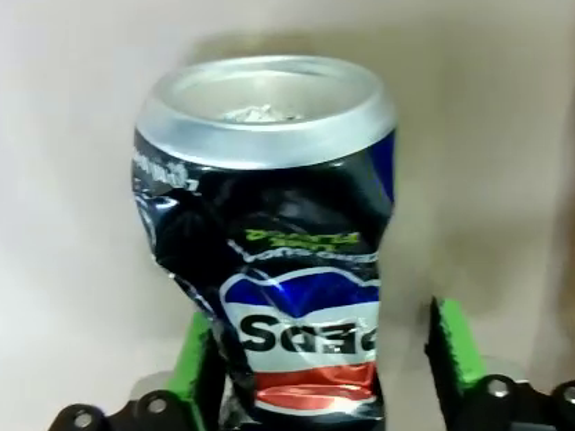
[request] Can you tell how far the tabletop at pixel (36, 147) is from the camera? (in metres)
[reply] approximately 0.127 meters
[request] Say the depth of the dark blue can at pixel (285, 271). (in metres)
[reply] approximately 0.096 meters
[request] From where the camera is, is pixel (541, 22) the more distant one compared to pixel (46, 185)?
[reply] no
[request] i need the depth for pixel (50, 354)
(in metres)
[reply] approximately 0.166 meters
